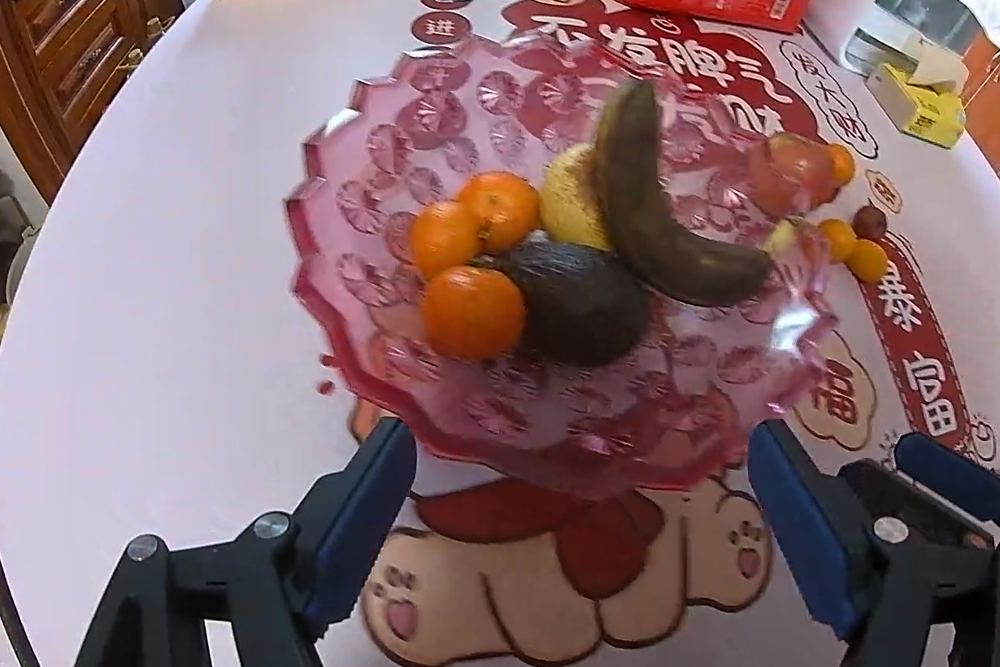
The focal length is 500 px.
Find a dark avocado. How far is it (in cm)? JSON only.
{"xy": [580, 304], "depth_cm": 21.8}
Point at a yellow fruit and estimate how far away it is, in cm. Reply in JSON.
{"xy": [567, 198], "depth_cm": 25.0}
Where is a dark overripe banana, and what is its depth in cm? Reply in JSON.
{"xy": [653, 198], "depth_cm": 21.4}
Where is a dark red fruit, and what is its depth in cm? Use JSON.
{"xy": [870, 220], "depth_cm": 36.7}
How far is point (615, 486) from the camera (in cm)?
16.4
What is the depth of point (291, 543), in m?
0.068
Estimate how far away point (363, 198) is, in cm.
22.9
